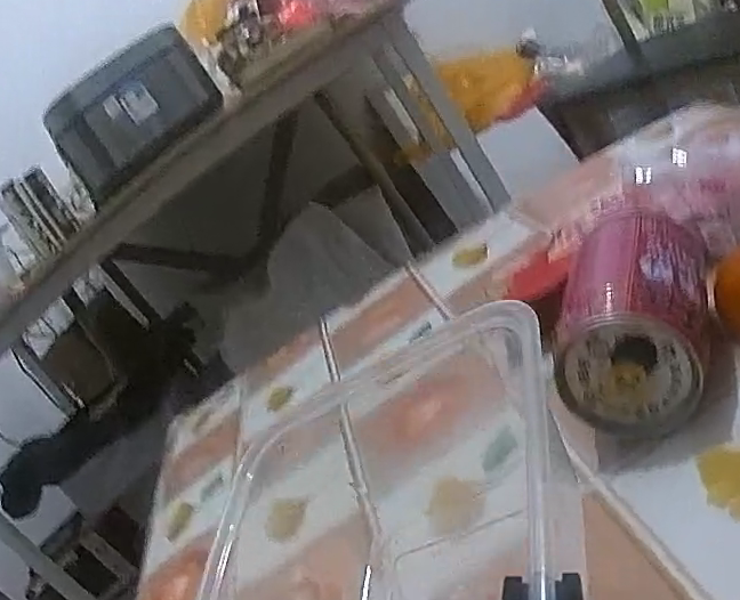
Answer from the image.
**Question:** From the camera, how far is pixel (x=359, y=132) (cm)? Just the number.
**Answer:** 191.0

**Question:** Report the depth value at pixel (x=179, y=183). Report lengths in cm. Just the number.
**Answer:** 101.6

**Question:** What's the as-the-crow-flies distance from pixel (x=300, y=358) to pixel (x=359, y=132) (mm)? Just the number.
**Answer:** 1364

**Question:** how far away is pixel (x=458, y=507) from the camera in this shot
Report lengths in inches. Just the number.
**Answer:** 12.0

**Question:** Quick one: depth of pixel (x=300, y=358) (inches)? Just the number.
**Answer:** 25.4

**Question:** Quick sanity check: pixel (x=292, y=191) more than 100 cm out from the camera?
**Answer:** yes

